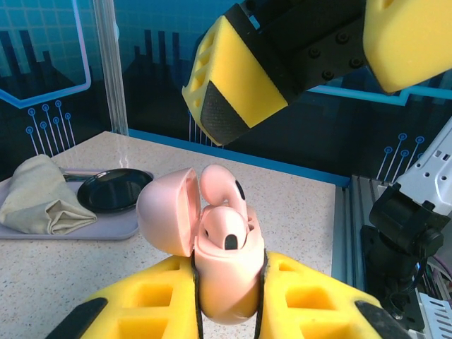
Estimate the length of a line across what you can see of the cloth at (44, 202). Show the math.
Physical size ~ 13.1 cm
Opposite edges: (12, 228), (67, 185)
Apparent size = sqrt((67 - 12)**2 + (228 - 185)**2) = 70 px
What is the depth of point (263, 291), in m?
0.069
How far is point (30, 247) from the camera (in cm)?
44.9
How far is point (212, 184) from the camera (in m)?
0.095
